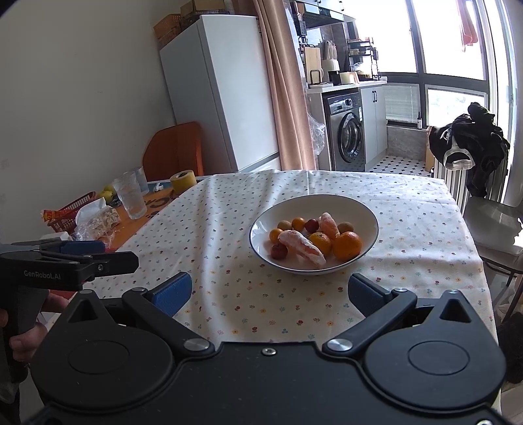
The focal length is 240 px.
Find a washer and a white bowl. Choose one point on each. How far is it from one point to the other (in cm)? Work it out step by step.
Washer: at (344, 115), depth ≈ 182.5 cm
White bowl: at (309, 207), depth ≈ 46.3 cm
Offset in the image plane ≈ 97.4 cm
Depth offset = 182.5 − 46.3 = 136.2 cm
Straight-line distance = √(offset in the image plane² + depth offset²) = √(97.4² + 136.2²) = 167.4 cm
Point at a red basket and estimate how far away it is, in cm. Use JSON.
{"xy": [64, 225], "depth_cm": 63.8}
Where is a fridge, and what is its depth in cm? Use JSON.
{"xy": [215, 67], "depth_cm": 100.4}
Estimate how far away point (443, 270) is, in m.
0.284
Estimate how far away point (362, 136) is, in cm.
210.0
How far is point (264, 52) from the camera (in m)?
1.176
